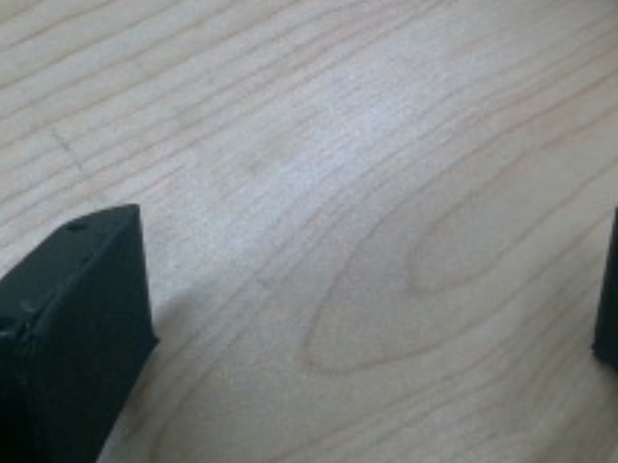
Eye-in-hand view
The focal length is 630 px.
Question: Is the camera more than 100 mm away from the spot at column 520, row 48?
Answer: yes

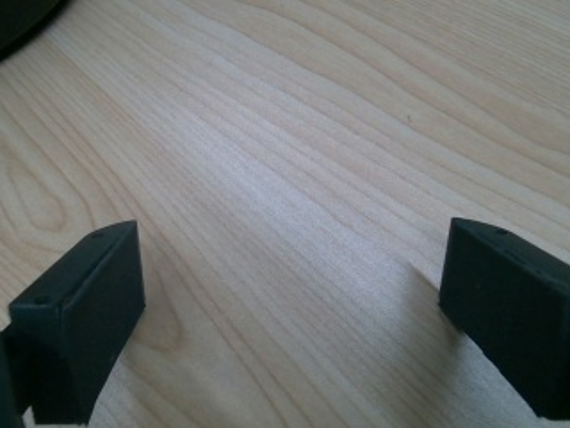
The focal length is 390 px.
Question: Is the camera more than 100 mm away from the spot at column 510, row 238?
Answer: no

